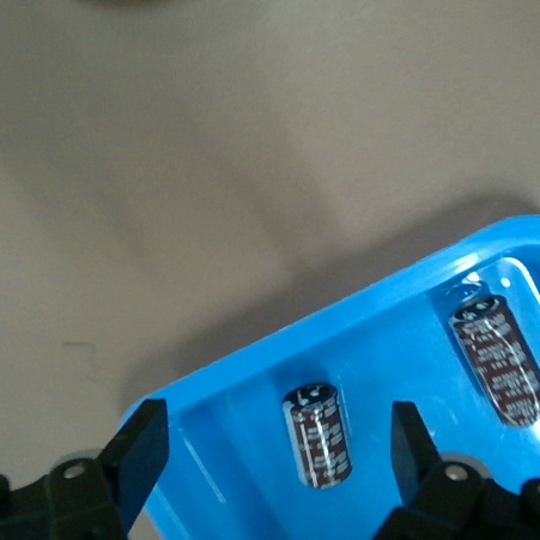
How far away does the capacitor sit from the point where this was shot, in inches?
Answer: 9.2
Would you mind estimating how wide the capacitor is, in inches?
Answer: 1.1
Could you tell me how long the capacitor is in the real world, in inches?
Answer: 2.1
